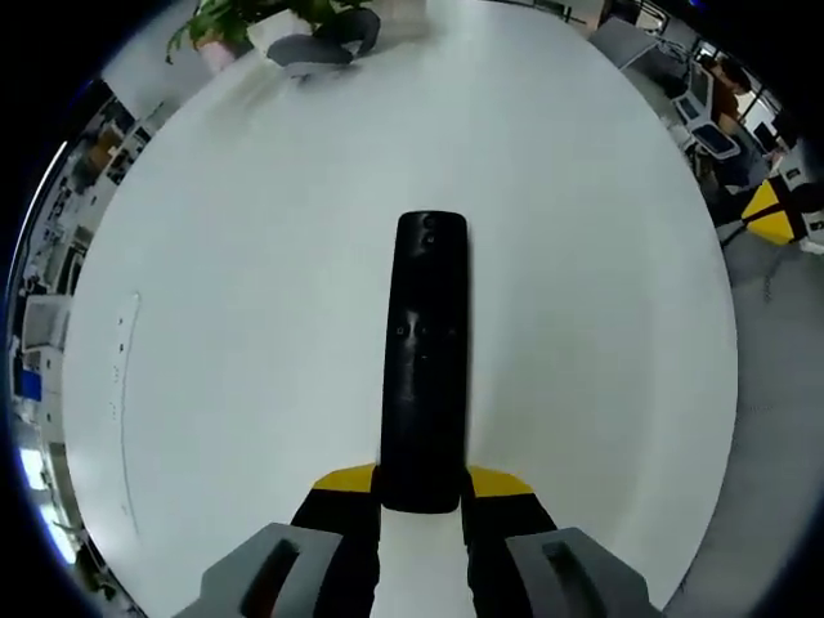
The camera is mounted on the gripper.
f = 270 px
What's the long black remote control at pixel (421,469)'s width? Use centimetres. About 3.7 centimetres
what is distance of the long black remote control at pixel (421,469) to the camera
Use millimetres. About 108 millimetres
